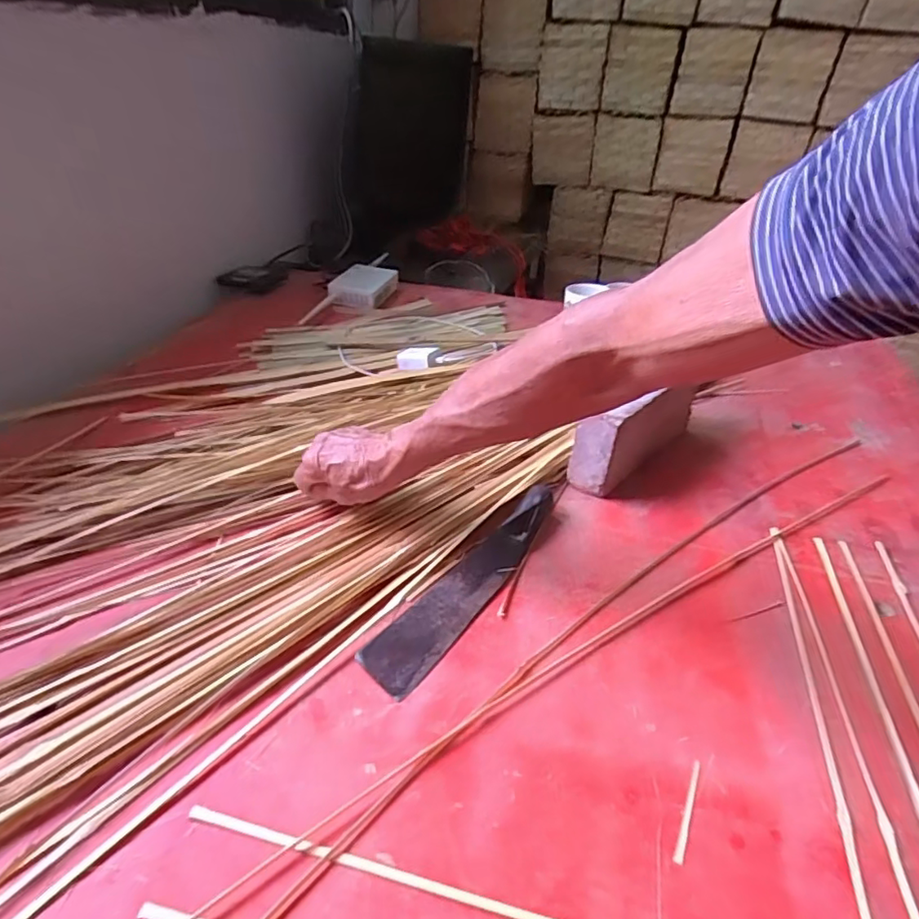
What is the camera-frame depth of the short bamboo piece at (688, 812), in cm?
40.6
